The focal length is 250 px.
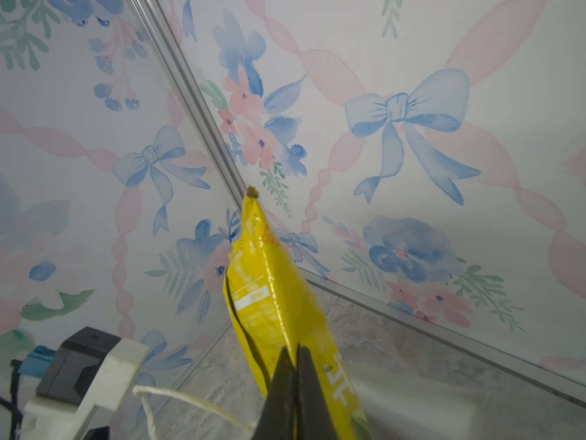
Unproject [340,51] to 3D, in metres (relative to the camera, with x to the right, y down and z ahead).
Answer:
(0.058, -0.193, 0.300)

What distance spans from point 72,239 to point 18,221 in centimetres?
6.7

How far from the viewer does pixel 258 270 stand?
3.81 inches

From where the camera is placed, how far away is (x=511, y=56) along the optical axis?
214 millimetres

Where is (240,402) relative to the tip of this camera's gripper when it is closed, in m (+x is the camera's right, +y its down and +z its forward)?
(-0.099, 0.271, 0.370)

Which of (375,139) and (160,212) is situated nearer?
(375,139)

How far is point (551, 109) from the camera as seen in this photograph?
8.51 inches

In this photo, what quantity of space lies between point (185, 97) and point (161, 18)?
0.122 metres

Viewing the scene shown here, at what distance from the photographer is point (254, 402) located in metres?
0.458

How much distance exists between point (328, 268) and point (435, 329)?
0.246 metres

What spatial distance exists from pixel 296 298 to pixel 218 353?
55.5 cm

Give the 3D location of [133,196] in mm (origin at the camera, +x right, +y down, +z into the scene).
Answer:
(-305, -42, 476)

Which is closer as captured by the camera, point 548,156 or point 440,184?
point 548,156

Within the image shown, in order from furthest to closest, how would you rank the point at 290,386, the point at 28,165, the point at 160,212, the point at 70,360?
the point at 160,212 → the point at 28,165 → the point at 70,360 → the point at 290,386

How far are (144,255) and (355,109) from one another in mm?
470

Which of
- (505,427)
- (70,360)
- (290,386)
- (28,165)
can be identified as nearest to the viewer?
(290,386)

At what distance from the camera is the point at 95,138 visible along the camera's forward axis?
421mm

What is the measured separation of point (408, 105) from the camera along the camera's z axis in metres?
0.287

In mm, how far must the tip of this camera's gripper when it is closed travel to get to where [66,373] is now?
150

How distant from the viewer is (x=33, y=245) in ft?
1.253

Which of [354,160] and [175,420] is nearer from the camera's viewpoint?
[354,160]

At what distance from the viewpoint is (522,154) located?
247mm

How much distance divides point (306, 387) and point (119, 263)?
0.527 metres

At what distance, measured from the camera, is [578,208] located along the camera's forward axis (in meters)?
0.243

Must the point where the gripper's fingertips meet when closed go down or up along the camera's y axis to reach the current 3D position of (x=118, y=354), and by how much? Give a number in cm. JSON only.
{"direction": "down", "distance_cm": 3.1}

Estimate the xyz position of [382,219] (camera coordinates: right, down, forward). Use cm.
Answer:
(14.9, -0.1, 40.9)

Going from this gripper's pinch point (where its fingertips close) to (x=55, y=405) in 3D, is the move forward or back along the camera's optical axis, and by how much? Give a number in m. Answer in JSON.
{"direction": "forward", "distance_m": 0.052}
